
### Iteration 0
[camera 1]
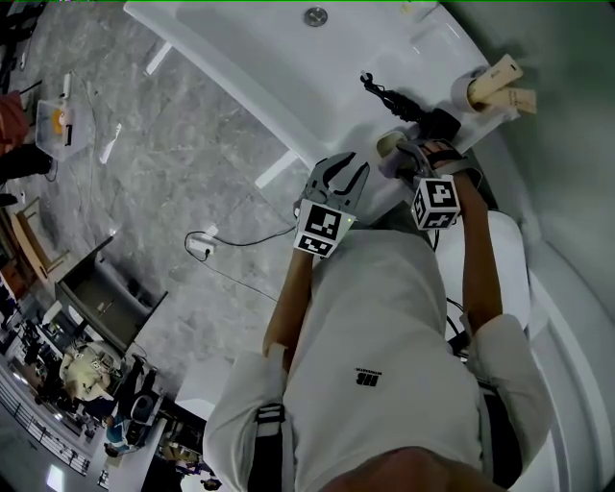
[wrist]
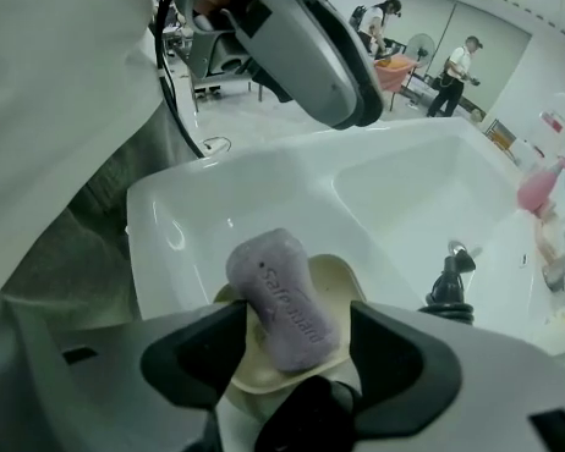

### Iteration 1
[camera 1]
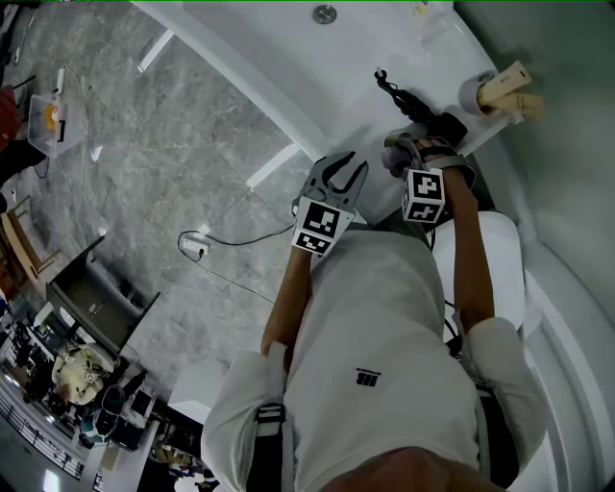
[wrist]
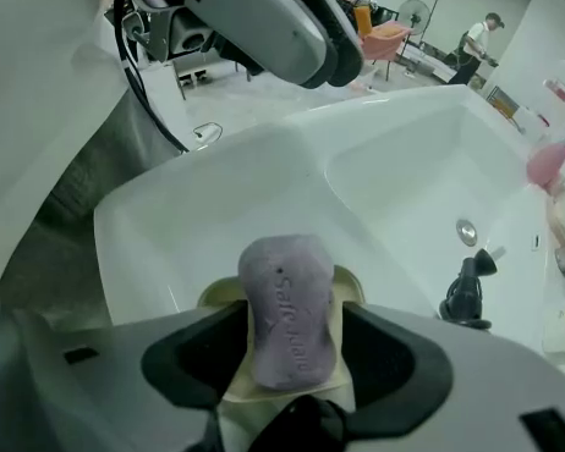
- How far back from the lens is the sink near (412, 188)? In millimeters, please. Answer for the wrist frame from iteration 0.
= 398
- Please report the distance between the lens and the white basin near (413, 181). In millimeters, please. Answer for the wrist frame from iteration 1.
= 355
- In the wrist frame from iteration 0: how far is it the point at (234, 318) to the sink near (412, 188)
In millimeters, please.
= 492
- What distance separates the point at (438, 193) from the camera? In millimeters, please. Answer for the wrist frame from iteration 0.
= 418
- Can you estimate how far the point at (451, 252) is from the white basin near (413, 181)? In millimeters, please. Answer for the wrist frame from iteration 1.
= 177
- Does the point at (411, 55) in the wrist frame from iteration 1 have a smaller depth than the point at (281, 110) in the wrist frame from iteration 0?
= no
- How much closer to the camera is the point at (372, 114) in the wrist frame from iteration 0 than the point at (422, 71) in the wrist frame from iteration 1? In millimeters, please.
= 2421
